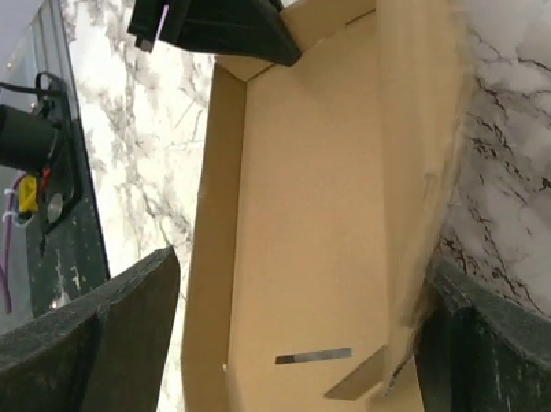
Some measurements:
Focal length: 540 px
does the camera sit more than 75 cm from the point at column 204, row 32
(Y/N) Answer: N
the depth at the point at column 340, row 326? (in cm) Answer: 27.6
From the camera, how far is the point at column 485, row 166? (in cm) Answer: 24.3
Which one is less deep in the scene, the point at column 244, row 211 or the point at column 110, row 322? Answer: point at column 110, row 322
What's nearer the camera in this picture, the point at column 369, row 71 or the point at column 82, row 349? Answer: point at column 82, row 349
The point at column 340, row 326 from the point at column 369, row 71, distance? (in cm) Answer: 14.2
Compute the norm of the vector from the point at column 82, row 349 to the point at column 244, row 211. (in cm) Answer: 26.2
